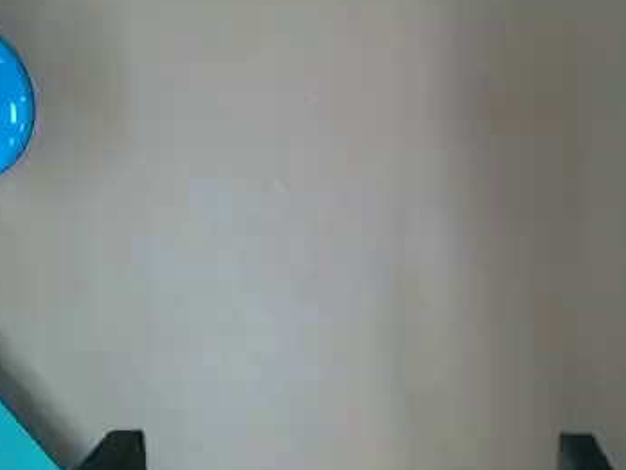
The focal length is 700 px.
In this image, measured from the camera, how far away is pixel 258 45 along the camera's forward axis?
0.59m

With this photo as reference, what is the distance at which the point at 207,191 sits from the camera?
618mm

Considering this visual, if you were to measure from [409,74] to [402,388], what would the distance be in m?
0.28

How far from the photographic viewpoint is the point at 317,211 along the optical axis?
0.61m

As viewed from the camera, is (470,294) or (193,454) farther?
(193,454)

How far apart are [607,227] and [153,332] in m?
0.41

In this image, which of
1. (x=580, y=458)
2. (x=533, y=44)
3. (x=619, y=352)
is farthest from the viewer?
(x=619, y=352)

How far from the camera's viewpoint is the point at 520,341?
2.026 ft

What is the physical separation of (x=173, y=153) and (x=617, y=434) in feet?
1.56

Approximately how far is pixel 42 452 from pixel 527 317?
454 millimetres

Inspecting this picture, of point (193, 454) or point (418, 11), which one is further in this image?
point (193, 454)

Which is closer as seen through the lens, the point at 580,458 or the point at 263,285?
the point at 580,458

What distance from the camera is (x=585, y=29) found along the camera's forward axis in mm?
563

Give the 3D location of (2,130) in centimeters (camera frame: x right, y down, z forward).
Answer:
(-25.6, -8.7, 60.9)

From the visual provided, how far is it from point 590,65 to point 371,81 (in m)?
0.19

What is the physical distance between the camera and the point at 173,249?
0.63 m

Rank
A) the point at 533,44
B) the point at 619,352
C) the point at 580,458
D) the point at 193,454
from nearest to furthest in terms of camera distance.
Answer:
the point at 580,458 → the point at 533,44 → the point at 619,352 → the point at 193,454

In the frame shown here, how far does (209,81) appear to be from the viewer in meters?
0.60

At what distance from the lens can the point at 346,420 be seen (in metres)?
0.65

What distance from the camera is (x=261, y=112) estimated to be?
60.2cm

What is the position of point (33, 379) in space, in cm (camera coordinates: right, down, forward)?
(-25.0, 13.0, 66.5)

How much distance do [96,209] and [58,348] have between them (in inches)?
5.23

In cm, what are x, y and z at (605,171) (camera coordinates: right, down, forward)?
(25.5, -5.5, 58.3)
